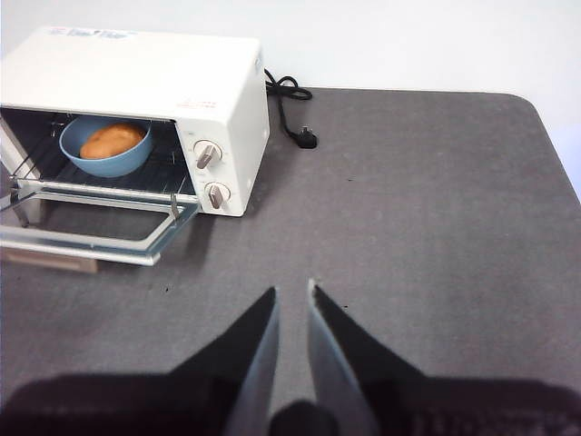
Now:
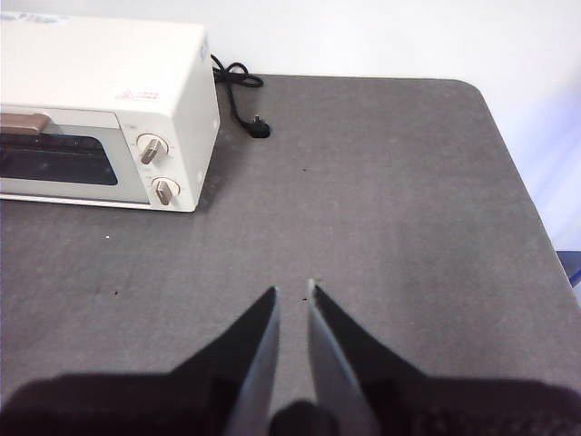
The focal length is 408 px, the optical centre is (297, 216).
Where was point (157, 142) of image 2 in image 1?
[212, 148]
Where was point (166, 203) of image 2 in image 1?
[217, 206]
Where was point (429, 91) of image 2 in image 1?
[480, 105]
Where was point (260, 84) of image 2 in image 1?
[309, 97]
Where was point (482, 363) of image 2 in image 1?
hidden
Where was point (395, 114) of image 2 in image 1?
[443, 128]
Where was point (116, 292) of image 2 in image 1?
[167, 289]
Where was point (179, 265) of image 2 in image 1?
[225, 267]
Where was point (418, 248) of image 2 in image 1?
[464, 262]
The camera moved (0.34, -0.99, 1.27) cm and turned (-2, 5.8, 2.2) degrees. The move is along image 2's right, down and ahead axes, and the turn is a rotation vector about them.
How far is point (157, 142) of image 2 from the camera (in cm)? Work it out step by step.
Same point in image 1: (212, 148)
Lens distortion: small
Corrected for the turn = (212, 148) rotated by (2, -5.8, -2.2) degrees = (164, 135)
Disparity in x = 164 - 157 = 7 px, too small to triangulate
Depth by eye ≈ 48.0 cm
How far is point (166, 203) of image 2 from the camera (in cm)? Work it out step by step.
Same point in image 1: (217, 206)
Lens distortion: small
Corrected for the turn = (217, 206) rotated by (2, -5.8, -2.2) degrees = (172, 195)
Disparity in y = 195 - 203 = -8 px, too small to triangulate
Depth by eye ≈ 55.8 cm
